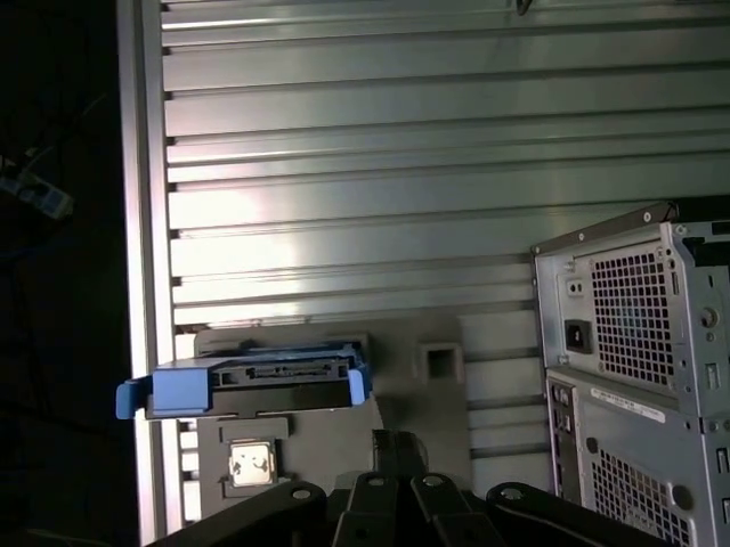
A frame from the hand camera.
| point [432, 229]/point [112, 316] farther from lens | point [112, 316] |
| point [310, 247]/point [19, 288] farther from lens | point [19, 288] |
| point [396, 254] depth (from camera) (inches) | 14.9 |
